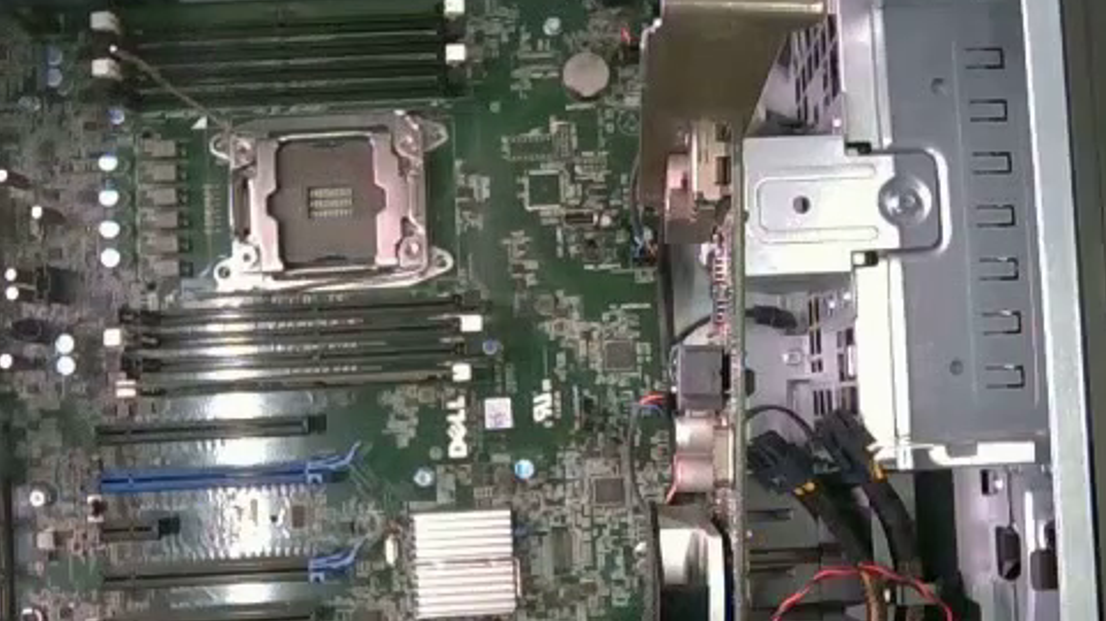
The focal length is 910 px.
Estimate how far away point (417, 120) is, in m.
0.394
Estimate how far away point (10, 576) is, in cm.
38.7
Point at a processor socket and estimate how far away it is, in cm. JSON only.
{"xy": [327, 205], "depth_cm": 39.4}
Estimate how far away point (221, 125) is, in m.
0.394
